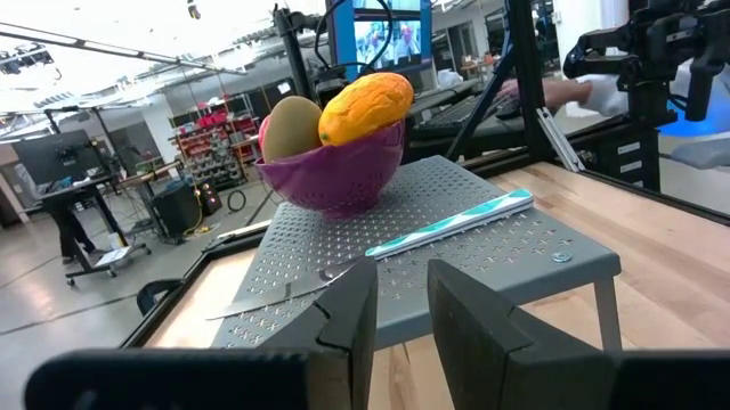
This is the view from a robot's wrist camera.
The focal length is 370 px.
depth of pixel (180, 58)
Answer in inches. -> Maybe 149 in.
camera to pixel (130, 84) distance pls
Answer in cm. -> The depth is 379 cm.
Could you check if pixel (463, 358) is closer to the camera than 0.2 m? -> yes
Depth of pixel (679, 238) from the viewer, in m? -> About 0.32 m.
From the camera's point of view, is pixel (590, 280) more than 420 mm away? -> no
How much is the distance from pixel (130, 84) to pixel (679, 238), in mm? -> roughly 4604 mm
